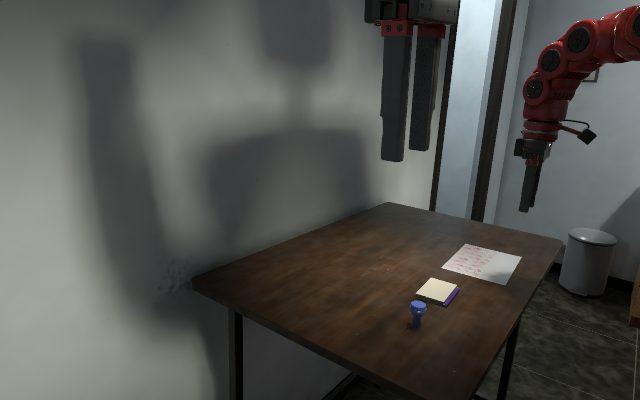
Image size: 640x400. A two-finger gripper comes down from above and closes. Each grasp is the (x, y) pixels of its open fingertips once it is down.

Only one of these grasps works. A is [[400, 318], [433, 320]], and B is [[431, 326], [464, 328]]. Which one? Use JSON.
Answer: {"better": "A", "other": "misses"}

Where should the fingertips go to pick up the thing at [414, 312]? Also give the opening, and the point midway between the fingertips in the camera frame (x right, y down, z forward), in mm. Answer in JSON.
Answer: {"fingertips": [[403, 316], [430, 321]], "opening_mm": 49, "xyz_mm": [176, 217, 763]}

